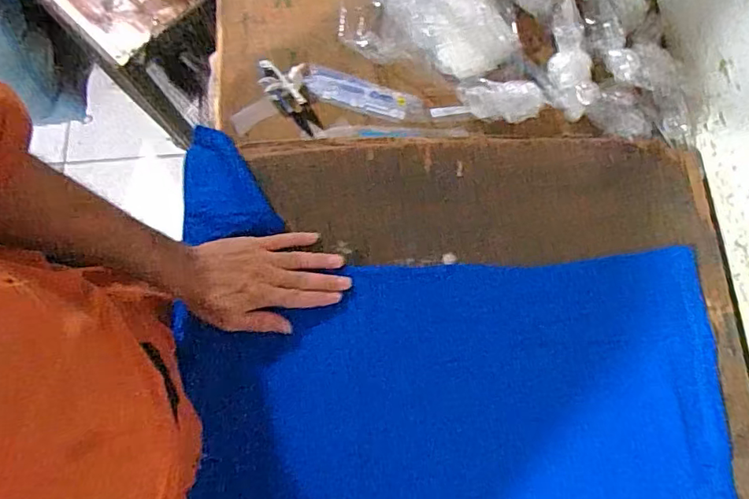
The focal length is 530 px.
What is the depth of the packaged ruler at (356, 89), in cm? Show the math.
Edge pixels: (302, 77), (425, 117)
Physical size ~ 17.1 cm
Apparent size = sqrt((425 - 302)**2 + (117 - 77)**2) = 129 px
Depth = focal length * physical size / apparent size = 530 * 17.1 / 129 = 70.3 cm
